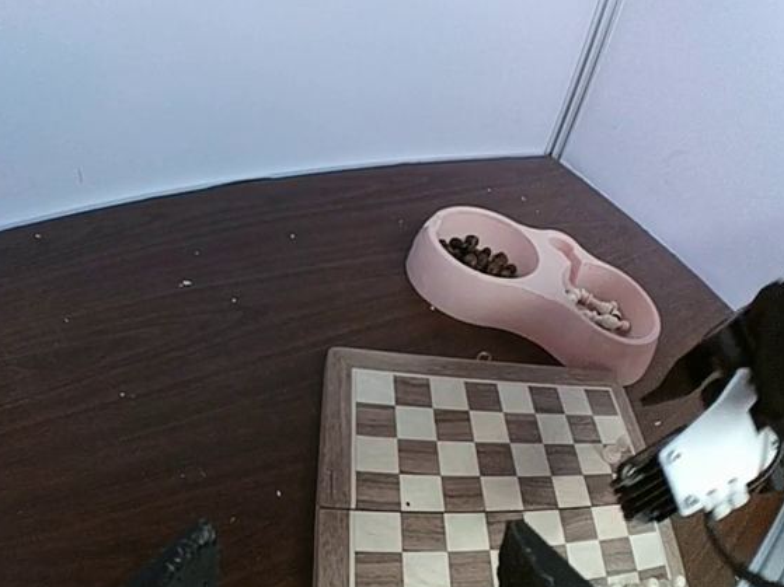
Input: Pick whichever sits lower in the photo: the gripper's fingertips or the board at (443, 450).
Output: the gripper's fingertips
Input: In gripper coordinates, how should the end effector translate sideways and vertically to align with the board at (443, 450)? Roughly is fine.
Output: right 6 centimetres and down 15 centimetres
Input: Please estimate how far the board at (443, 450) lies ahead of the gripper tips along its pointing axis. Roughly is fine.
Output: about 20 centimetres
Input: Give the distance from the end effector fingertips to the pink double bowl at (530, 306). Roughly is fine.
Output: about 41 centimetres
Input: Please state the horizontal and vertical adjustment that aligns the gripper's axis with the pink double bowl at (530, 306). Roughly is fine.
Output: right 17 centimetres and down 10 centimetres
